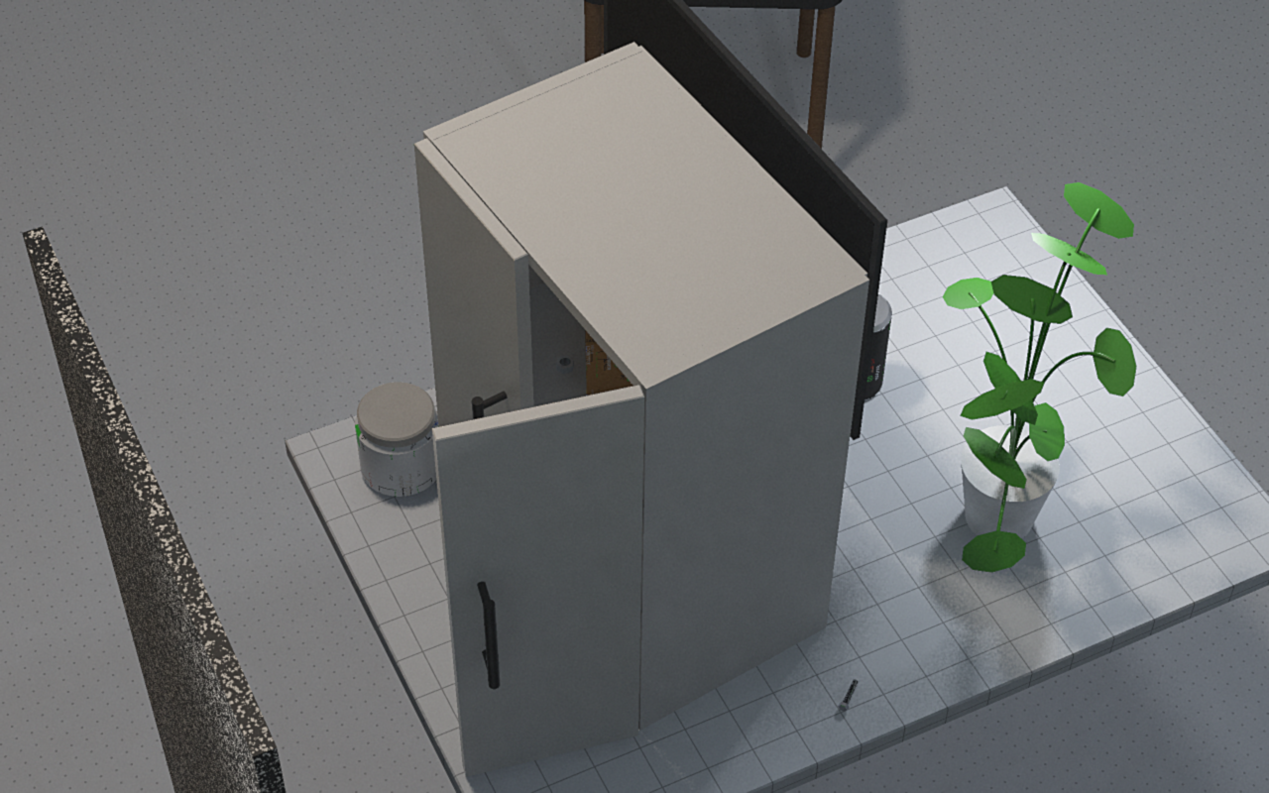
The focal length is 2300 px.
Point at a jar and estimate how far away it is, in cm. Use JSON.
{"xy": [397, 438], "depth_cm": 241.4}
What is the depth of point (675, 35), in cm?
234.3
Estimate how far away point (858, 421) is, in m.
2.33
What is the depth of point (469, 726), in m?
2.19
